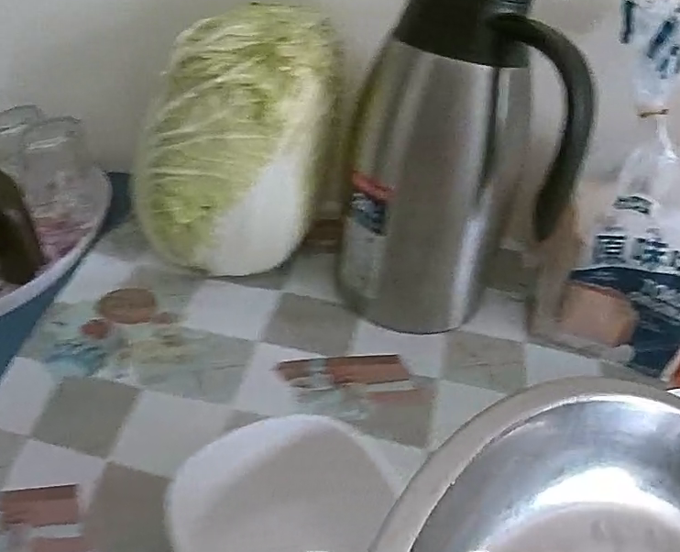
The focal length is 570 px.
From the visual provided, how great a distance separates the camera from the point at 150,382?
0.377m

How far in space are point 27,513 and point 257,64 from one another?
313mm

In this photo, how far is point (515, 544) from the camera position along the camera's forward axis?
144mm

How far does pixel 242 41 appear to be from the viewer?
351mm

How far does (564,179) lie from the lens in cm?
31.3

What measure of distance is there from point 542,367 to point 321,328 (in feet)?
0.576

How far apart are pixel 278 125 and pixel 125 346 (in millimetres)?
194

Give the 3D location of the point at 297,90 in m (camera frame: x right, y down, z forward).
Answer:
(-0.029, -0.122, 0.353)

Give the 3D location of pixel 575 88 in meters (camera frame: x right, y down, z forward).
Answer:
(0.127, -0.113, 0.287)

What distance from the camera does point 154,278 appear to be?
46.2 centimetres

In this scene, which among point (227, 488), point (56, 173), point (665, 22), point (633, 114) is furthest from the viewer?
point (56, 173)

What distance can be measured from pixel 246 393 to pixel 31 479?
159 mm

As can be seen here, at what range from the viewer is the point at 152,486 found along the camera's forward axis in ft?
1.031

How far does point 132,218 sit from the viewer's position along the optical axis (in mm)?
529

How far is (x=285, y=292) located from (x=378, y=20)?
24.8cm

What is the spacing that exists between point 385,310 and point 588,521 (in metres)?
0.282

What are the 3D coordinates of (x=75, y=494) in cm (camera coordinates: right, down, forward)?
(-16.9, 12.5, 30.4)

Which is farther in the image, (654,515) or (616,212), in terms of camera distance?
(616,212)

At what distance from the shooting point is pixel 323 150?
1.334 ft

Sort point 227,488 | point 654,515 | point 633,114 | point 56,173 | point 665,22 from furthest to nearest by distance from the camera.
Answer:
point 56,173 > point 633,114 > point 665,22 > point 227,488 > point 654,515

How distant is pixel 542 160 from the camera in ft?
1.610

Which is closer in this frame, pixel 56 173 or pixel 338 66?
pixel 338 66

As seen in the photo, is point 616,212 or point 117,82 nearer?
point 616,212
